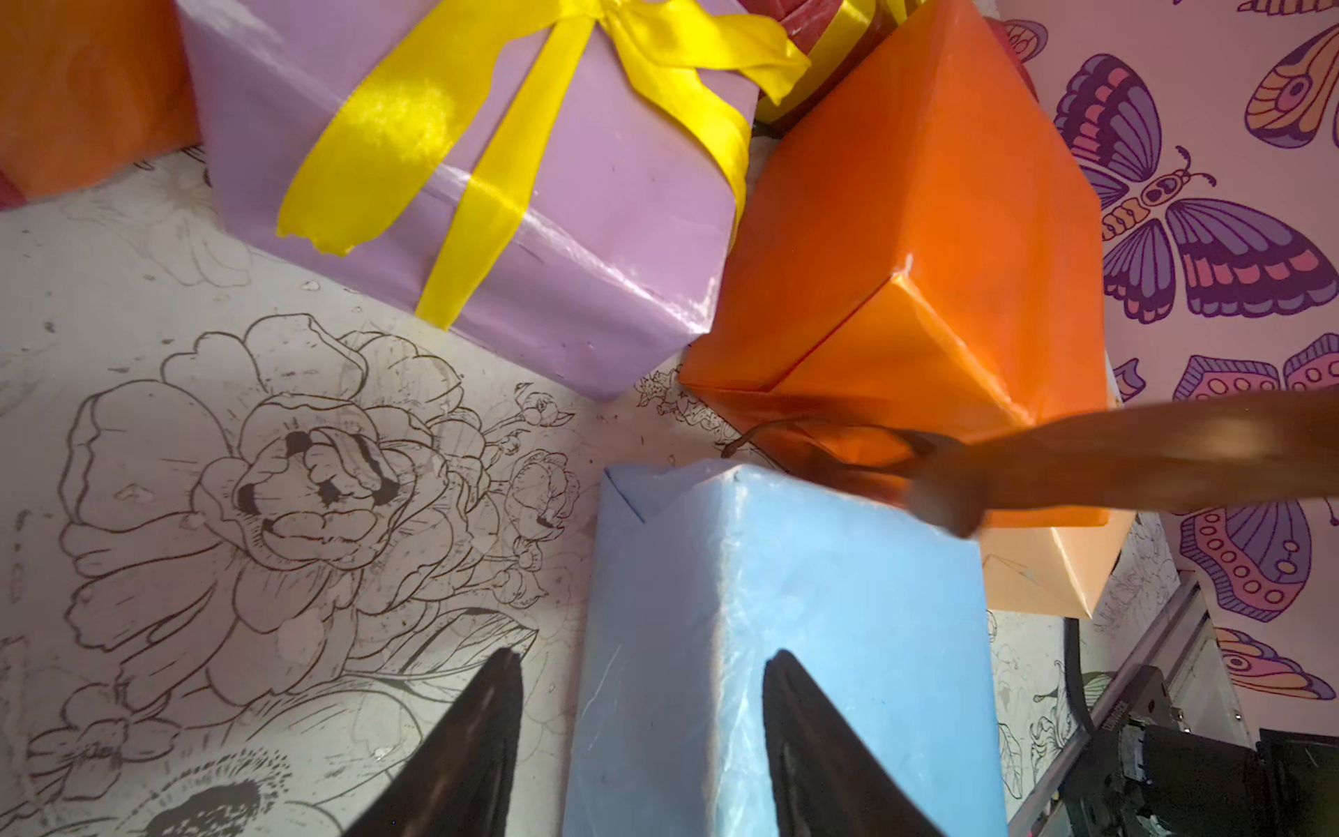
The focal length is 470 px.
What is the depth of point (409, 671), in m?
0.147
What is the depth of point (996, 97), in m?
0.194
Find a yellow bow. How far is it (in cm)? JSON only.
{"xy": [406, 114], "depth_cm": 10.0}
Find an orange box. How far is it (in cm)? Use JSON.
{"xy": [909, 309], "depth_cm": 13.6}
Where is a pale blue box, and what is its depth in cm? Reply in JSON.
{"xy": [746, 562], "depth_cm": 12.0}
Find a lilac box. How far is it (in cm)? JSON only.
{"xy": [597, 291], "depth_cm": 12.7}
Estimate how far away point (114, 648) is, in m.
0.118
